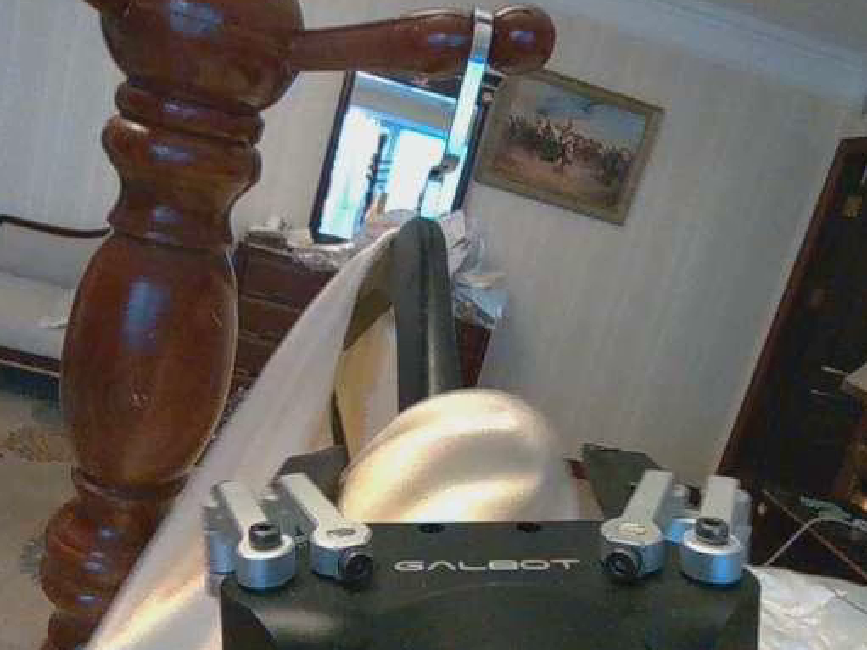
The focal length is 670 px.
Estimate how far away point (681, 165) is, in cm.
342.8
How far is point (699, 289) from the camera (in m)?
3.574
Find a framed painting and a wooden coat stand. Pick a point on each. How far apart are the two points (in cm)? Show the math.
Framed painting: at (569, 141), depth ≈ 335.4 cm
Wooden coat stand: at (195, 4), depth ≈ 26.3 cm
Offset in the image plane ≈ 107.4 cm
Depth offset = 335.4 − 26.3 = 309.1 cm
Distance = √(offset in the image plane² + depth offset²) = √(107.4² + 309.1²) = 327.2 cm
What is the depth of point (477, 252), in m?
3.001
